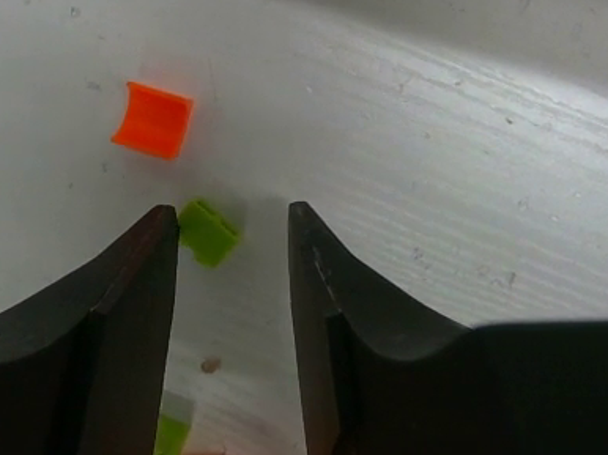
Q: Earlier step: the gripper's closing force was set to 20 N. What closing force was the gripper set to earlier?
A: The gripper's closing force was set to 20 N.
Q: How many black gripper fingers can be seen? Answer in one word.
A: Two
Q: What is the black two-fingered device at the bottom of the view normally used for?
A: Gripping and picking up objects
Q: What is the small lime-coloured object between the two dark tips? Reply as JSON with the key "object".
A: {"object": "green block"}
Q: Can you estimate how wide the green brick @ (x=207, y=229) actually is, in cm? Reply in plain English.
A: About 1.7 cm across.
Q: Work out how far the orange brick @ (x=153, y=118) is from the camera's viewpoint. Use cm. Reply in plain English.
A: Around 15.7 cm.
